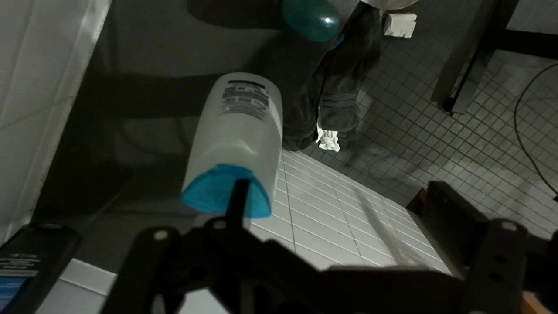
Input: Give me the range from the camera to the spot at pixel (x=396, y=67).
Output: 53.0 inches.
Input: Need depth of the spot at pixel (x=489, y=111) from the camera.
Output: 56.9 inches.
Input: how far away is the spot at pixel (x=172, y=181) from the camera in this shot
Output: 15.4 inches.
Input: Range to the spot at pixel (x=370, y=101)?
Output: 55.3 inches.
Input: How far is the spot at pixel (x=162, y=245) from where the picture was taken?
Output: 3.9 inches.
